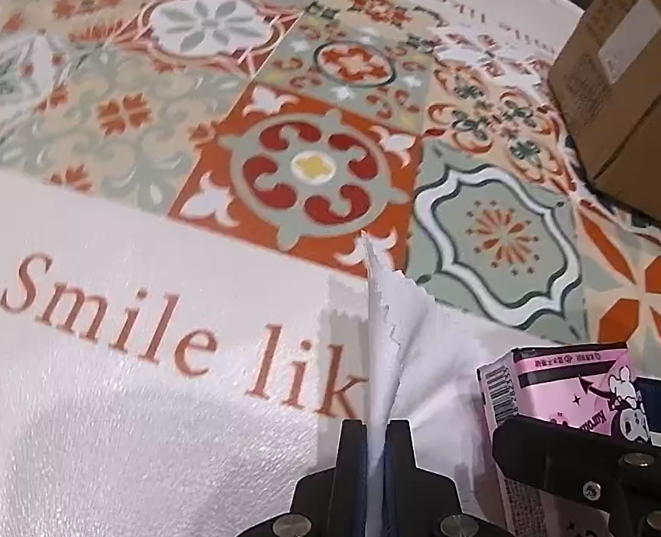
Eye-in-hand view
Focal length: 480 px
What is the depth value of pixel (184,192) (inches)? approximately 6.9 in
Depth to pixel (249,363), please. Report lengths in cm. approximately 14.5 cm
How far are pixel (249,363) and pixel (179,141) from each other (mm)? approximately 103 mm
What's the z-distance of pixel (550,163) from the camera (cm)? approximately 25.5 cm
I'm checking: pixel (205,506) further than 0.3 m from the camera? nope
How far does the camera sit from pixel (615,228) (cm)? approximately 24.0 cm
